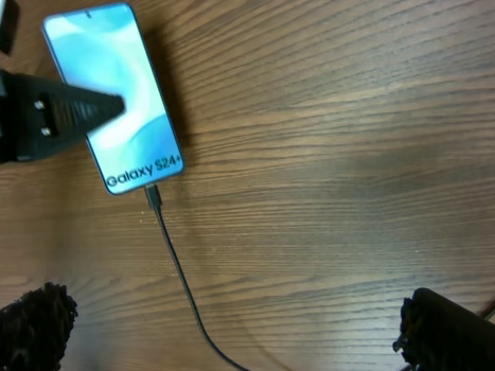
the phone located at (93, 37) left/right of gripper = left
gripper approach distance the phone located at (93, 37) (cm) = 23.6
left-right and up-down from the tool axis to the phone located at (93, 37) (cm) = left by 12.6, then up by 6.0
